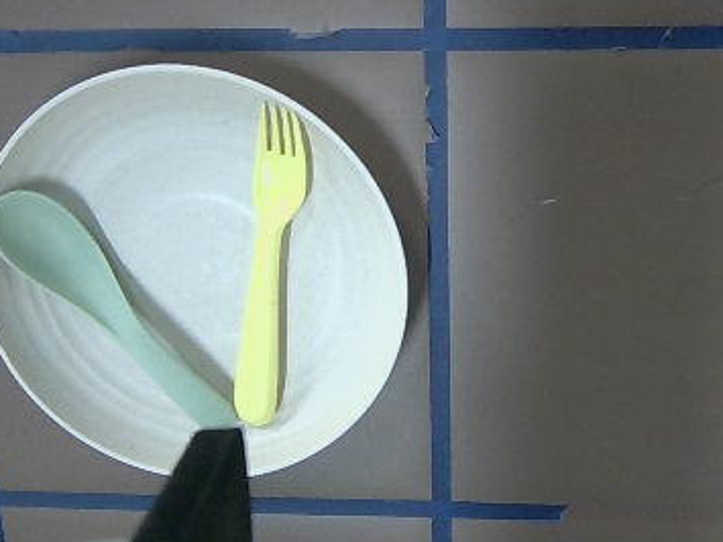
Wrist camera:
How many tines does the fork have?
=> Four
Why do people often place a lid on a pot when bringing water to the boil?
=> A lid traps heat, so the water boils sooner and less energy is used.
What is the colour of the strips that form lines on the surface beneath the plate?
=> Blue
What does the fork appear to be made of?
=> Plastic
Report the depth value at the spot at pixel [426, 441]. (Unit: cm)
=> 47.5
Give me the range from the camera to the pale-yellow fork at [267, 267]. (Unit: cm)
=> 44.4
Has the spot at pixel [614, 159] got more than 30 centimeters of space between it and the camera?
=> Yes.
